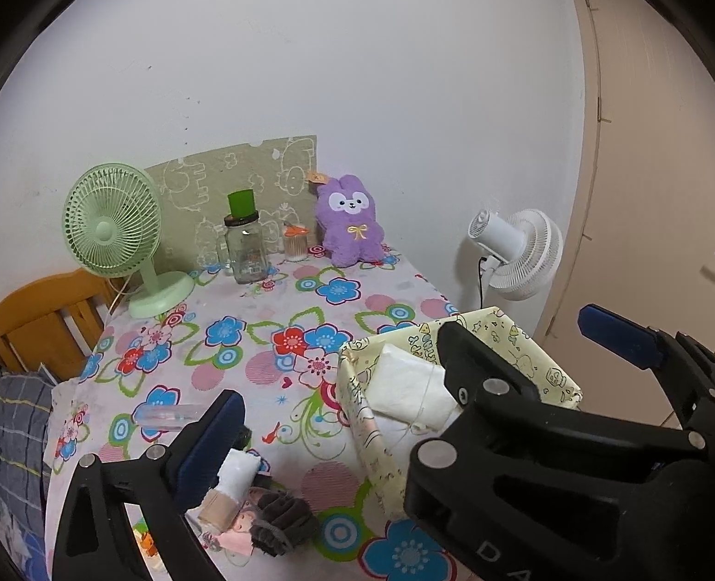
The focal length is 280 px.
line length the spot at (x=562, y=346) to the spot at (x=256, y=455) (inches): 53.7
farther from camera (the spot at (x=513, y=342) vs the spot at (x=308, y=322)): spot at (x=308, y=322)
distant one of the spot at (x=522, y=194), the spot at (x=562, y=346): spot at (x=562, y=346)
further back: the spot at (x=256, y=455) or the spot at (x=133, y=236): spot at (x=133, y=236)
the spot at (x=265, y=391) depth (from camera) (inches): 12.9
